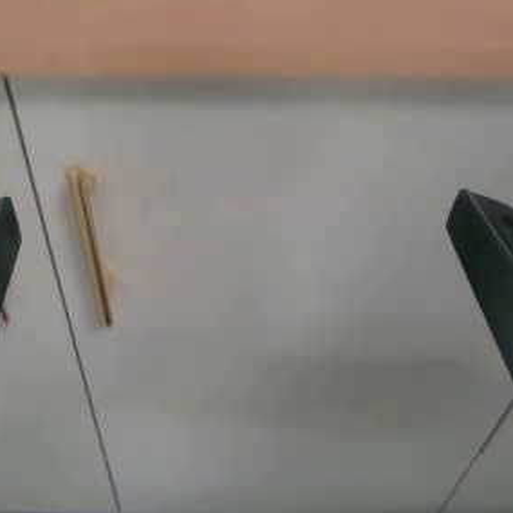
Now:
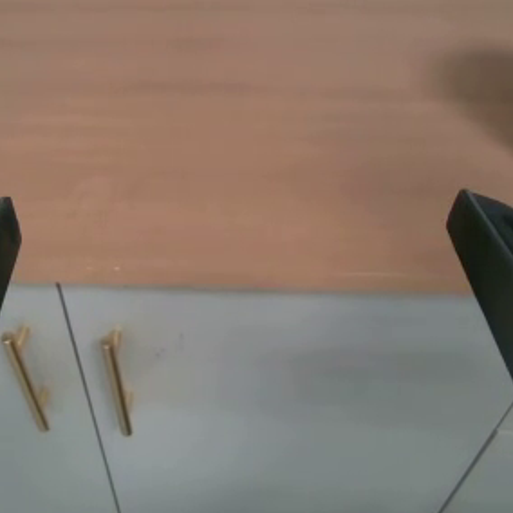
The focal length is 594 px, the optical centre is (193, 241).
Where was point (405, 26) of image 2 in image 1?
out of view
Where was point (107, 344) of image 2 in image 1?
[74, 169]
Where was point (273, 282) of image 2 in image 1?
[298, 51]
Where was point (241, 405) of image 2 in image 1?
[250, 287]
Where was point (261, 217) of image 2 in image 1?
out of view
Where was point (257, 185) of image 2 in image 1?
out of view
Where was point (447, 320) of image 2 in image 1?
out of view
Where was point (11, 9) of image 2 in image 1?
out of view
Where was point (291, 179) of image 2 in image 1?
out of view
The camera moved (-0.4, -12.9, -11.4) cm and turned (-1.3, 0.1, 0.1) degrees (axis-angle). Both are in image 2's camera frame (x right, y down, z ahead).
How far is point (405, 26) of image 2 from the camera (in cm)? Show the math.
In image 1: out of view, so can't triangulate
Depth ≈ 70.3 cm
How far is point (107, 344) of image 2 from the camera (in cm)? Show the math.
In image 1: (74, 169)
Lens distortion: small
Corrected for the turn = (74, 169) rotated by (1.3, -0.1, -0.1) degrees = (72, 155)
Parallax in y = 155 - 344 = -189 px
Pixels from centre = 155 - 241 = -86 px
Depth = (focal length × move down - pixels from centre × move ahead) / parallax = (594 × (-12.9) - (-86) × (-11.4)) / (-189) = (-7662.6 - 980.4) / (-189) = -8643 / (-189) = 45.7 cm
